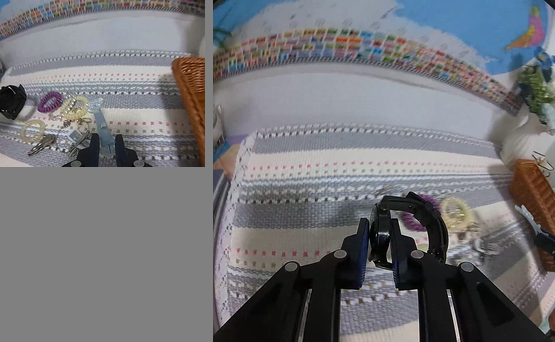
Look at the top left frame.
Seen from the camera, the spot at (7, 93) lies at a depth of 21 cm.
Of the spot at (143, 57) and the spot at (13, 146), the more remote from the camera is the spot at (143, 57).
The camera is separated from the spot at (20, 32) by 37 cm.
